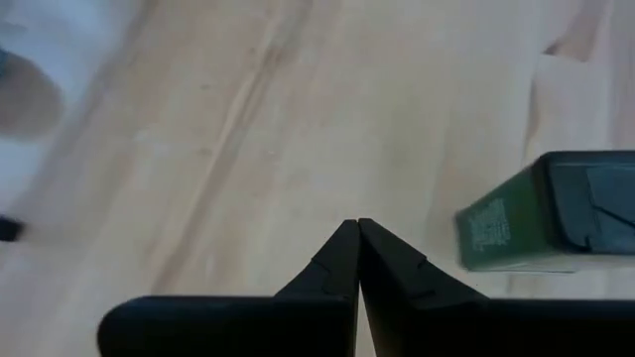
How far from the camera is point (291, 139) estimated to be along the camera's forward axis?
20.5cm

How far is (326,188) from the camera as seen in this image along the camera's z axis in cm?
19.3

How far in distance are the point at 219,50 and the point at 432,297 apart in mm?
230

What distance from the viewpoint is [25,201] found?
199mm

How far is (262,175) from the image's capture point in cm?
19.8

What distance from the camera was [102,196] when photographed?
19.8 centimetres

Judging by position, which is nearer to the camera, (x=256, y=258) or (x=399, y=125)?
(x=256, y=258)

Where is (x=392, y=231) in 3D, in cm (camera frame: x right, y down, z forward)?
(4.1, 2.8, 18.3)

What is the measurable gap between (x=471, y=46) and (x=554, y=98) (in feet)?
0.21

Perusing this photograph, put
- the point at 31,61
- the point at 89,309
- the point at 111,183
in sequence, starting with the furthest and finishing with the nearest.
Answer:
1. the point at 31,61
2. the point at 111,183
3. the point at 89,309

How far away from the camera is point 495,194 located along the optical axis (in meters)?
0.13

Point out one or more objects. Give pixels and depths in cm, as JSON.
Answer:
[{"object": "tin", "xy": [556, 212], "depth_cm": 9.9}]

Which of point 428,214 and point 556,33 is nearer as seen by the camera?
point 428,214

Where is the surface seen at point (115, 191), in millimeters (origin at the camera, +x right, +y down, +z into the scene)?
(-128, 6, 199)

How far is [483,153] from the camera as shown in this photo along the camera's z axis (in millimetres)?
196

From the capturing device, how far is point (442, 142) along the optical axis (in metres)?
0.20

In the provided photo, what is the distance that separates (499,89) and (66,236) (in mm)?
287

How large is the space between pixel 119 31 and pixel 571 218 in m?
0.30
